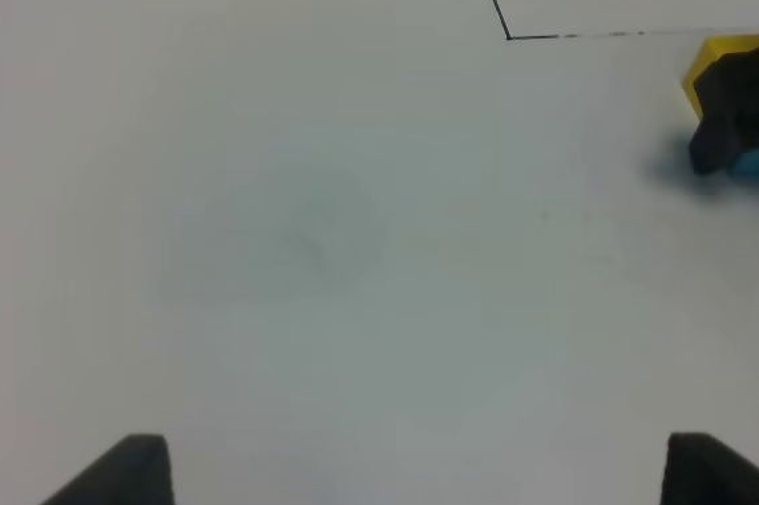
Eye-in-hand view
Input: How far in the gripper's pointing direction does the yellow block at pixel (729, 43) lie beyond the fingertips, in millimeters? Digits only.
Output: 404
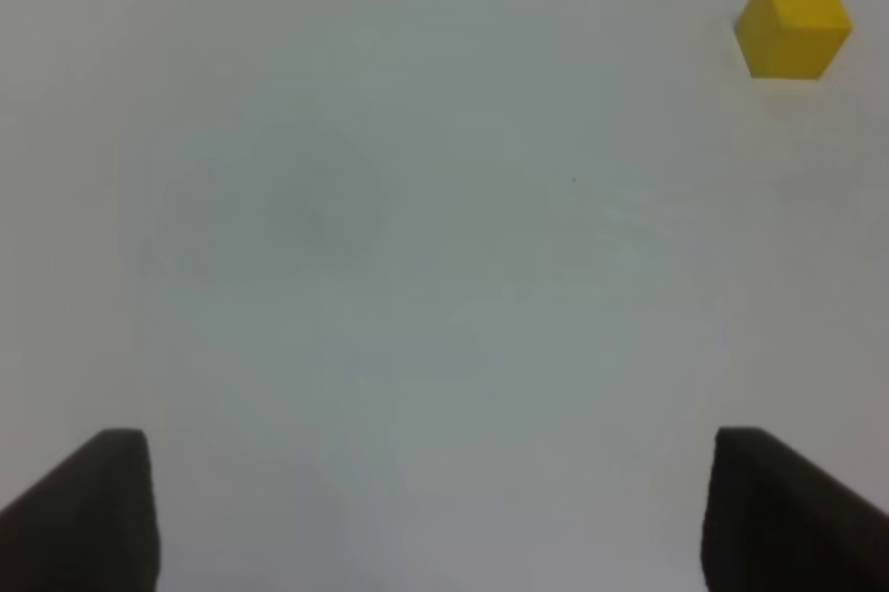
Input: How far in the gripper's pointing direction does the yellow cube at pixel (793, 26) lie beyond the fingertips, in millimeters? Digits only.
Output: 377
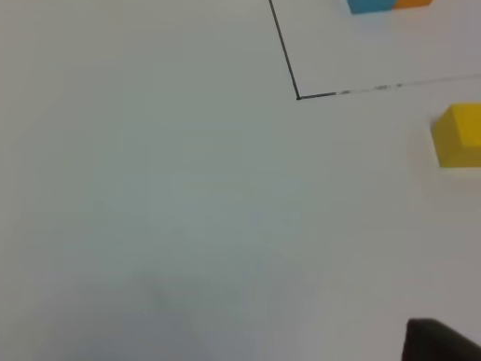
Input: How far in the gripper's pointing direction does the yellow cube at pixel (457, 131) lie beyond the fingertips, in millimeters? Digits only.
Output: 338
